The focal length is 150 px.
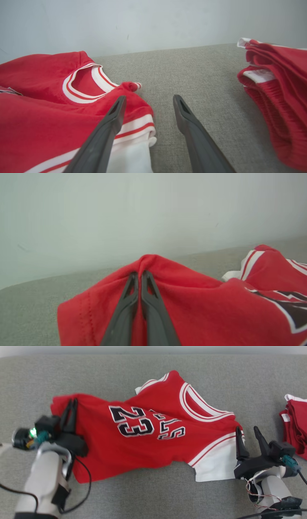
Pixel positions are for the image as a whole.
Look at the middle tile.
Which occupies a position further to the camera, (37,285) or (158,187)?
(158,187)

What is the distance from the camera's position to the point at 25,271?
39.5cm

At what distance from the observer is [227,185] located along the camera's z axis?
42.5 cm

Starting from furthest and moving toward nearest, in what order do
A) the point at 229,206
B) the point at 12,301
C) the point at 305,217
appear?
the point at 305,217 > the point at 229,206 > the point at 12,301

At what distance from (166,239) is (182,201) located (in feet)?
0.353

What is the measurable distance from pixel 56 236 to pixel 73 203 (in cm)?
9.8

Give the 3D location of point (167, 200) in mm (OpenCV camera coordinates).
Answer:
(33, -150, 406)

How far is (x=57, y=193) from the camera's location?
0.336 metres

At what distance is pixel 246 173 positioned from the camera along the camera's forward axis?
1.382 feet

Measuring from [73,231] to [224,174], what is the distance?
41.0cm

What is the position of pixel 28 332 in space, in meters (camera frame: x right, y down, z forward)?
(-0.162, 0.094, 0.170)

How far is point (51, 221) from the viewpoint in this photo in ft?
1.174

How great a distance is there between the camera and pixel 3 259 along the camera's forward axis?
1.197 feet

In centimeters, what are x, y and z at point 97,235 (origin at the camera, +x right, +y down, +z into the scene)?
(-14.9, -6.5, 40.1)

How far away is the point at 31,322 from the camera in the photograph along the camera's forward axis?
18.4cm

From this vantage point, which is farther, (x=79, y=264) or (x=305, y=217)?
(x=305, y=217)

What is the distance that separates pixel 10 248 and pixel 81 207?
221 mm

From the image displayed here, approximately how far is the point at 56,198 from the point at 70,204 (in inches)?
1.30

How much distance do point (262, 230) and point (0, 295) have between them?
70.2cm

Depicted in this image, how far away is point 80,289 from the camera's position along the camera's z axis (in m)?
0.248

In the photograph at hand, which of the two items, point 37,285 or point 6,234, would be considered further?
point 6,234

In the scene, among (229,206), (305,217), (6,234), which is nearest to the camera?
(6,234)

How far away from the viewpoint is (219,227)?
476mm
